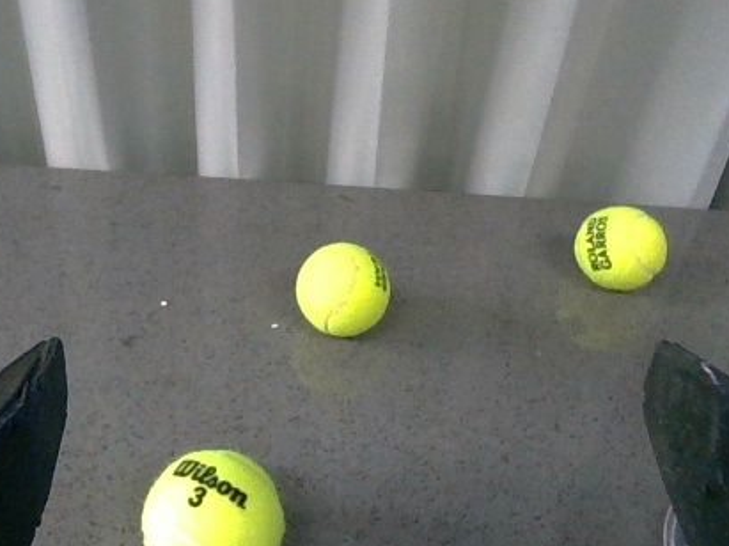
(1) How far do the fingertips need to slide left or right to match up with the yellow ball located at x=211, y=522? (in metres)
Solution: 0.042 metres left
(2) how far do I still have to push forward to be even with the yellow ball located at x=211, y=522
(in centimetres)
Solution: 13.4 centimetres
